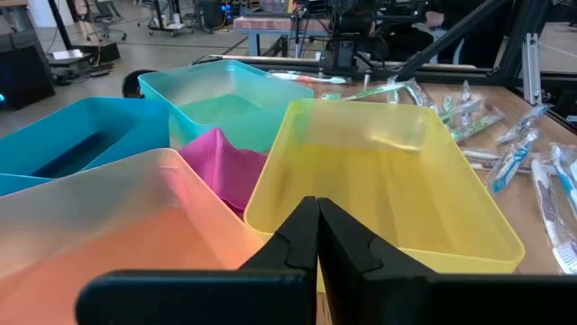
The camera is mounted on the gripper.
I'm trying to figure out if point [446, 187] or point [56, 32] is closer to the camera. Which?
=> point [446, 187]
the depth at point [531, 13] (meters)? Leave out the unit.
=> 0.606
Is it point [113, 300] or point [146, 153] that's farther from the camera?
=> point [146, 153]
From this vantage point, how far off is point [74, 154] (meters)? Leave out the unit.
=> 0.437
How far is point [505, 78] from where the picture was taken (meters)? Leave out the unit.
=> 0.759
How far is it from point [113, 300] over to point [56, 32] (meters)? Leave out the unit.
=> 5.345
